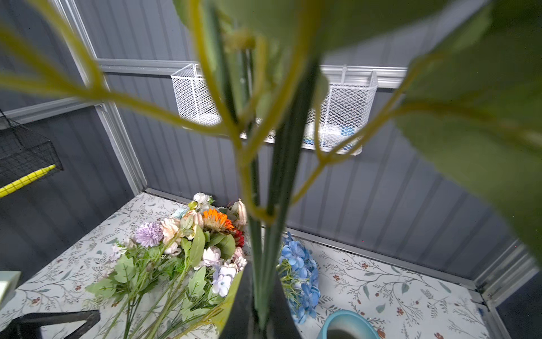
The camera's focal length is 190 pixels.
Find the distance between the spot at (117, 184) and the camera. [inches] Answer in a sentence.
The depth of the spot at (117, 184) is 30.3 inches.
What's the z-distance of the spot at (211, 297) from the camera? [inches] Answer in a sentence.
The camera is separated from the spot at (211, 297) by 16.7 inches.
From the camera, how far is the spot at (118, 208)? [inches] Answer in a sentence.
Looking through the camera, the spot at (118, 208) is about 31.1 inches away.
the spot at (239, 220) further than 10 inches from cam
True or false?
True
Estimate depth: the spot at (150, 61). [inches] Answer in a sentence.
Measured from the camera, the spot at (150, 61) is 20.6 inches away.
